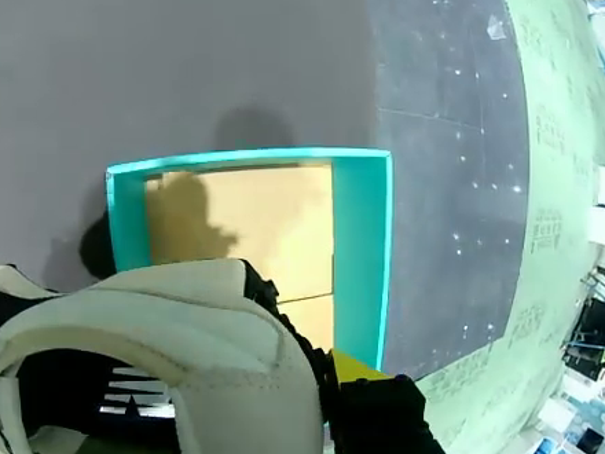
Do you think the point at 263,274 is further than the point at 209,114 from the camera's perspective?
Yes

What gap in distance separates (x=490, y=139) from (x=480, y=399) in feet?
8.689

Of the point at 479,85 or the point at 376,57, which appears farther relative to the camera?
the point at 479,85

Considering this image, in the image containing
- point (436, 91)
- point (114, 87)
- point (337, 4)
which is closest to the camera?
point (114, 87)

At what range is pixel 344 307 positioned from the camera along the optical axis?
43.6cm

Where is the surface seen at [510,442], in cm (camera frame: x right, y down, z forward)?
(343.2, 345.3, 283.5)

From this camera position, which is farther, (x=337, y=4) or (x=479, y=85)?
(x=479, y=85)

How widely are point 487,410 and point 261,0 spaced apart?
351.4 centimetres

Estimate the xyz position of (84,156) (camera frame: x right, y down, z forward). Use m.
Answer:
(-0.308, -0.106, 0.321)

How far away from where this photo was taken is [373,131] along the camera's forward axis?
45.8cm

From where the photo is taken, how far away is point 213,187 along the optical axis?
38.6 centimetres

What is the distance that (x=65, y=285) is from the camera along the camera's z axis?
332 mm

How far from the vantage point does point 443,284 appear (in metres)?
0.598

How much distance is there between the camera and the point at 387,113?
461mm

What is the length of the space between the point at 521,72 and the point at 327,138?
0.706 m

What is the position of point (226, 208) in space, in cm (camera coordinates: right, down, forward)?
(-10.6, -2.7, 39.7)

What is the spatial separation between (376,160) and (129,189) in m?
0.285

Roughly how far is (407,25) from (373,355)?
593 mm

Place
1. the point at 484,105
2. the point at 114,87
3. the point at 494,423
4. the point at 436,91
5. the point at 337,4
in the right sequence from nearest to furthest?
the point at 114,87 < the point at 337,4 < the point at 436,91 < the point at 484,105 < the point at 494,423

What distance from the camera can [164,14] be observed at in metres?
0.319

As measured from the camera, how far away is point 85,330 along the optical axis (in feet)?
0.218

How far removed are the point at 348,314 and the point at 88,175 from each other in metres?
0.439

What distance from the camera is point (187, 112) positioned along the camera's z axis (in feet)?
1.191
